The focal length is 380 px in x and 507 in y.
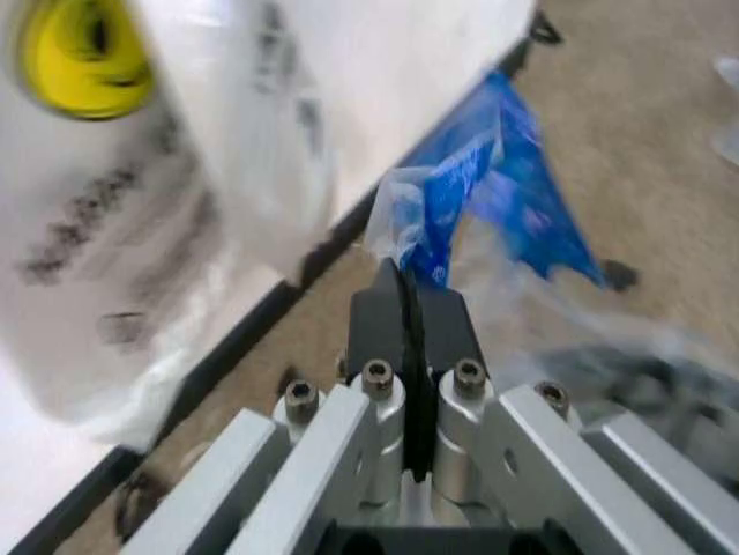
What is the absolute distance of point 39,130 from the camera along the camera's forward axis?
0.182 metres

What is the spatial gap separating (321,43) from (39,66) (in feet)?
0.680

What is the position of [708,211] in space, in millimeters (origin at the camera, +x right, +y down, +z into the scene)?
(480, -69, 526)

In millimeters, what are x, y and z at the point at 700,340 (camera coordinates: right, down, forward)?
(420, 60, 471)

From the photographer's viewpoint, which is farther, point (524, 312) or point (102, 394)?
point (524, 312)

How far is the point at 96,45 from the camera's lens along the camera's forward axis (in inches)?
7.12

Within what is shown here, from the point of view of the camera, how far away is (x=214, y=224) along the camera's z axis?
0.968 ft

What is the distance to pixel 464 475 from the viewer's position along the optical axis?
9.4cm

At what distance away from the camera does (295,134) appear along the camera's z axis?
11.54 inches

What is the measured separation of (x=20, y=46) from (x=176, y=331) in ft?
0.554

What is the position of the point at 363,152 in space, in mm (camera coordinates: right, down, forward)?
(-5, -113, 456)

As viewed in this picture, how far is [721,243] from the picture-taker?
0.509 meters

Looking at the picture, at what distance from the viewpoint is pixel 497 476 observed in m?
0.082

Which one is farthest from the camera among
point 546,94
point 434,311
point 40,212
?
point 546,94

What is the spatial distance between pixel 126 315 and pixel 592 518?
0.940ft

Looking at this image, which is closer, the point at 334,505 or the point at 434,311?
the point at 334,505

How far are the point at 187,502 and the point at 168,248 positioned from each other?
23.9 cm

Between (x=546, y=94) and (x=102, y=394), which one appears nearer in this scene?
(x=102, y=394)

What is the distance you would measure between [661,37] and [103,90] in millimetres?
819

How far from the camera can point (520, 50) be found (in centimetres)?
61.4

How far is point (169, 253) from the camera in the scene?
270 millimetres

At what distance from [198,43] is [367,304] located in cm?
10.5

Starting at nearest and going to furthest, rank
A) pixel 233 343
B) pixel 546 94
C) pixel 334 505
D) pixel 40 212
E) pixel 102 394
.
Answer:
pixel 334 505, pixel 40 212, pixel 102 394, pixel 233 343, pixel 546 94
